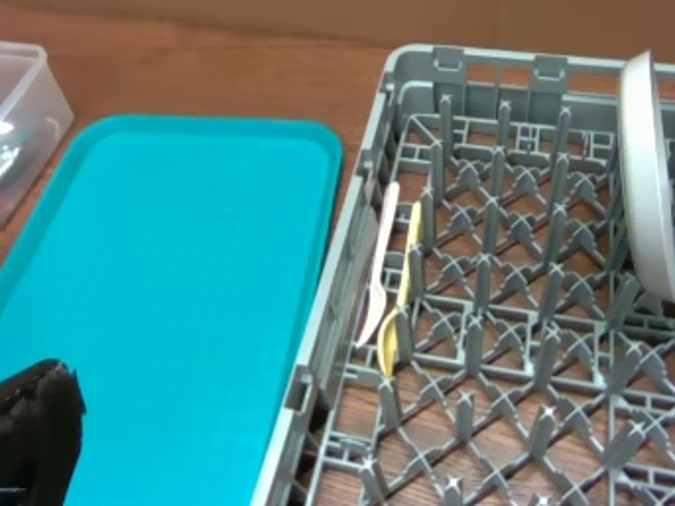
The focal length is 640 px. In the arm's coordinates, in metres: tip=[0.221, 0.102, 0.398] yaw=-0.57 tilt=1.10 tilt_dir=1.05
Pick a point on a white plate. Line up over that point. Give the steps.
White plate: pixel (644, 154)
Going straight down, the gripper lands: below the picture
Gap right in the picture ≈ 0.142 m
Gap up in the picture ≈ 0.218 m
Picture right, in the arm's axes = (cos(yaw), sin(yaw)) = (cos(-0.57), sin(-0.57)) = (0.842, -0.540)
Picture up, in the arm's axes = (-sin(yaw), cos(yaw)) = (0.540, 0.842)
Move = gap right × picture right + gap up × picture up = 0.142 × (0.842, -0.540) + 0.218 × (0.540, 0.842) = (0.237, 0.107) m
Goal = tip + move = (0.221, 0.102) + (0.237, 0.107) = (0.458, 0.209) m
Length of the move = √(0.237² + 0.107²) = 0.260 m
Lined up to begin with (within 0.02 m)? 0.260 ≥ 0.02, so no
